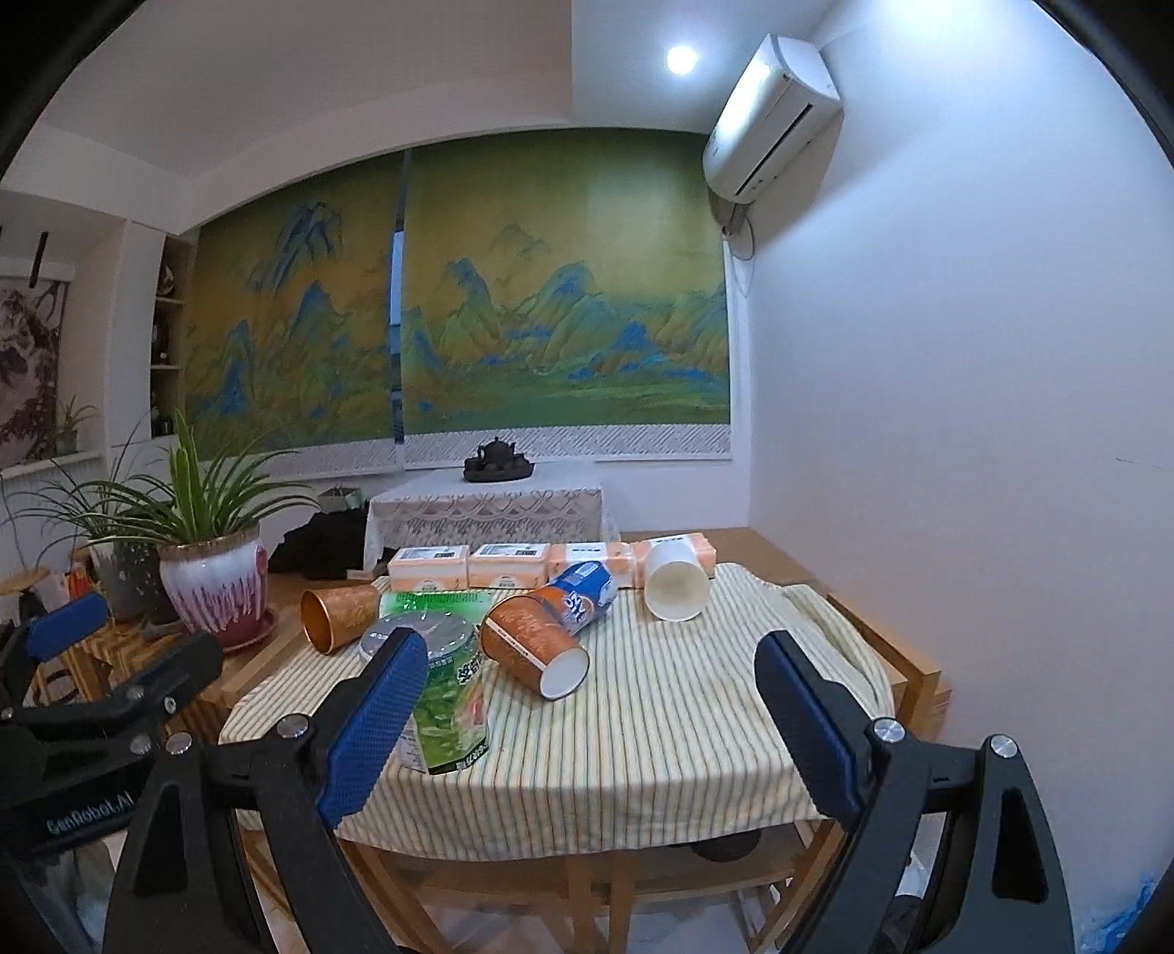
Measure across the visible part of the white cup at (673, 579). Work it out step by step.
Real size: about 7.7 cm
Edges: (642, 584), (708, 575)
Apparent size = sqrt((708 - 642)^2 + (584 - 575)^2) = 67 px
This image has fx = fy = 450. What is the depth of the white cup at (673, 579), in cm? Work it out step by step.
Distance = focal length * real size / apparent size = 450 * 7.7 / 67 = 51.7 cm
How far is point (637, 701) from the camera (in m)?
0.36
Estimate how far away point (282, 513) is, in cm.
194.8
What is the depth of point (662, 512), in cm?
205.1
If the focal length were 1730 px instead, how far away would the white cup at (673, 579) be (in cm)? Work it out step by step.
Distance = focal length * real size / apparent size = 1730 * 7.7 / 67 = 198.8 cm
